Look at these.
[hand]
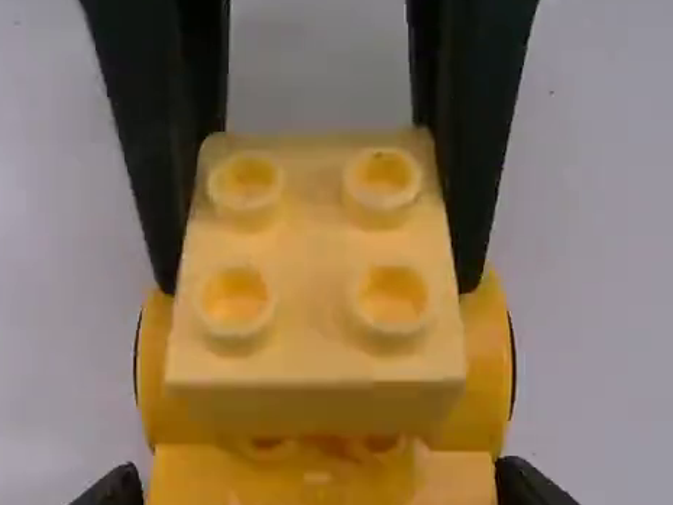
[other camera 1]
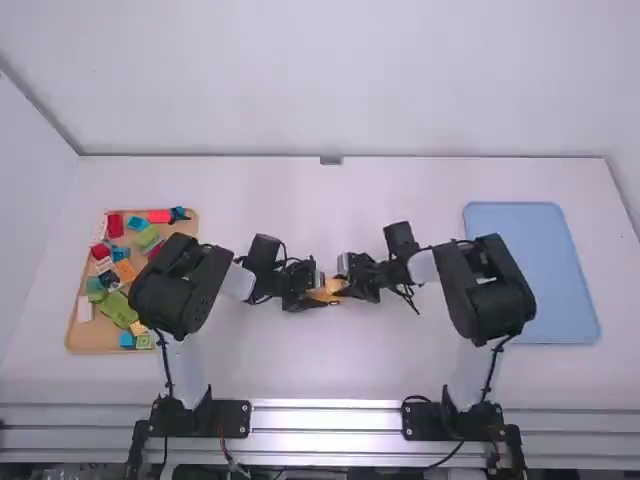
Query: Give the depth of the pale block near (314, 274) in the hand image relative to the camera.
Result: about 67 mm
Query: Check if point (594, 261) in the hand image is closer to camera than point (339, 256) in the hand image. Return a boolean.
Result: false
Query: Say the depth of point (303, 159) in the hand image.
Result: about 77 mm
